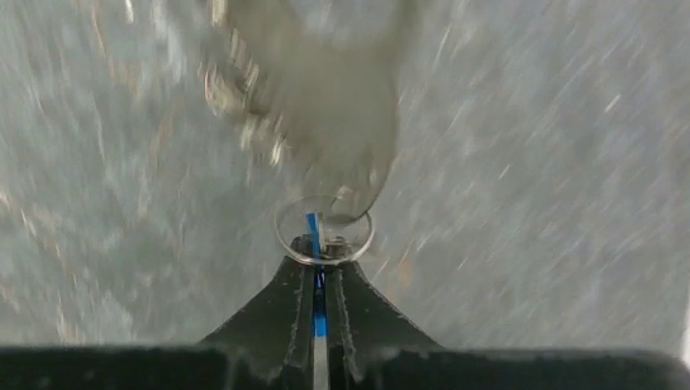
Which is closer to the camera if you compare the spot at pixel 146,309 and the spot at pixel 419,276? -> spot at pixel 146,309
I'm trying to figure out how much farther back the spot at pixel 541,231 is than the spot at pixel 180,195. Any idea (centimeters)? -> 12.4
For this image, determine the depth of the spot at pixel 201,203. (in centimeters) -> 25.6
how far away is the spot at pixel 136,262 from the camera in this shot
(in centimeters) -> 25.0
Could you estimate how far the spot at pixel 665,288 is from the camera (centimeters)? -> 47.2
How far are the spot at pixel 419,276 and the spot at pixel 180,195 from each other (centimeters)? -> 15.5
